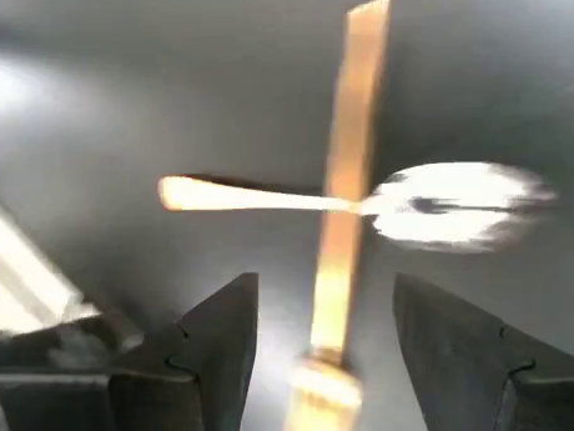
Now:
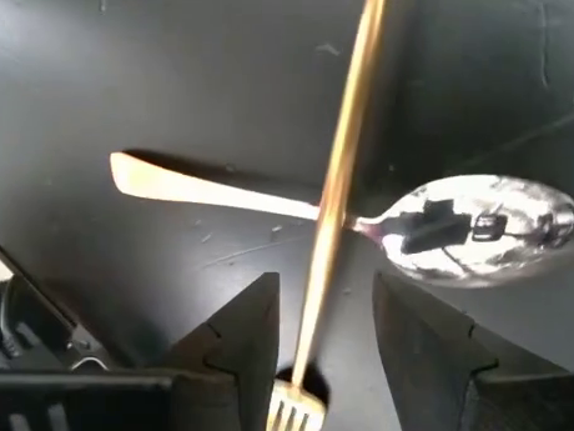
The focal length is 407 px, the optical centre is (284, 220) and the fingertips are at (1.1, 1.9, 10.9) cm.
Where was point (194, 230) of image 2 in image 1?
[231, 234]
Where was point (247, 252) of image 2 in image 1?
[275, 247]
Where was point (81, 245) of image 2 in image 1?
[138, 261]
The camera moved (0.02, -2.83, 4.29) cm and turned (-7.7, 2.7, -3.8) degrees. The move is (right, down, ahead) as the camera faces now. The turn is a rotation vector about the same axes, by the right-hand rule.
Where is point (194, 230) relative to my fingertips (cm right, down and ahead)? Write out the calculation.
Match in image 1: (231, 234)
Lens distortion: small
Without the rotation = (231, 234) rotated by (7.7, -2.7, 3.8) degrees = (212, 175)
Shift in y = 175 - 230 = -55 px
Pixels from centre = 175 - 220 = -45 px
Depth = (focal length * move down - pixels from centre * move ahead) / shift = (407 * (-2.83) - (-45) * 4.29) / (-55) = (-1151.81 - (-193.05)) / (-55) = -958.76 / (-55) = 17.4 cm
Right of the camera = (x - centre x) * depth / focal length = (194 - 284) * 17.4 / 407 = -3.8 cm
Down from the camera = (y - centre y) * depth / focal length = (230 - 220) * 17.4 / 407 = 0.4 cm
From the fingertips = (right, down, depth) - fingertips = (-3.8, 0.4, 17.4) - (1.1, 1.9, 10.9) = (-4.9, -1.5, 6.5) cm
Would the fingertips close on that exact spot? no
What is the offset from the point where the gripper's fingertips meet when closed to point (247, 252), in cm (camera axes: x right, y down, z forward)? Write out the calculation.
Match in image 1: (275, 247)
Lens distortion: small
Without the rotation = (275, 247) rotated by (7.7, -2.7, 3.8) degrees = (256, 191)
Shift in y = 191 - 252 = -61 px
Pixels from centre = 191 - 220 = -29 px
Depth = (focal length * move down - pixels from centre * move ahead) / shift = (407 * (-2.83) - (-29) * 4.29) / (-61) = (-1151.81 - (-124.41)) / (-61) = -1027.4 / (-61) = 16.8 cm
Right of the camera = (x - centre x) * depth / focal length = (247 - 284) * 16.8 / 407 = -1.5 cm
Down from the camera = (y - centre y) * depth / focal length = (252 - 220) * 16.8 / 407 = 1.3 cm
From the fingertips = (right, down, depth) - fingertips = (-1.5, 1.3, 16.8) - (1.1, 1.9, 10.9) = (-2.6, -0.6, 5.9) cm
Would the fingertips close on that exact spot? no
